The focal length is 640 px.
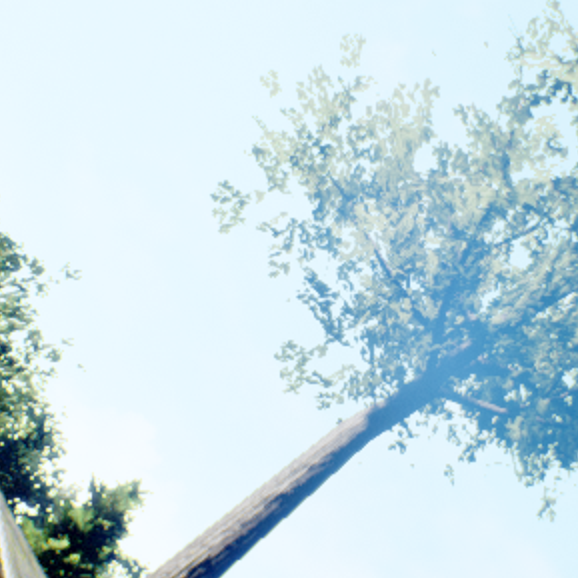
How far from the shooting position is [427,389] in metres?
10.4

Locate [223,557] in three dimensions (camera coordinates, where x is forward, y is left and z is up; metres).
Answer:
(8.14, 0.75, -3.34)

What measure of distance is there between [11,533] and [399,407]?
16.8m

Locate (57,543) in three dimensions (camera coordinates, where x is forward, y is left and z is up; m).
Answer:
(62.11, 20.49, -23.29)

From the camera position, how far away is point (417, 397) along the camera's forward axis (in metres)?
10.4

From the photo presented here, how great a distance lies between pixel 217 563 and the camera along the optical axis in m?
8.08

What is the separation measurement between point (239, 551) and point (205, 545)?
0.45m

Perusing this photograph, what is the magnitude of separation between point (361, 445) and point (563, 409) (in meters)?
7.39

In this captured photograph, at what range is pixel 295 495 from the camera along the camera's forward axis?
29.4ft

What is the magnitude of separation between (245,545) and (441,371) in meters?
4.23

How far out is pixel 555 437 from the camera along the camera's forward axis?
1468 centimetres

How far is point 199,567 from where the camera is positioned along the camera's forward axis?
26.1 ft

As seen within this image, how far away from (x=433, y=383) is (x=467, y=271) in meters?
1.95

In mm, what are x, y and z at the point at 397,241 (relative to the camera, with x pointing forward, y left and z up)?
(10585, -1883, 794)

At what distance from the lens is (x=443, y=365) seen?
34.6 ft

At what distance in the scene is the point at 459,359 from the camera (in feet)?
34.8

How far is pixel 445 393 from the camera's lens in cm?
1190

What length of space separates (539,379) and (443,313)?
8565 mm
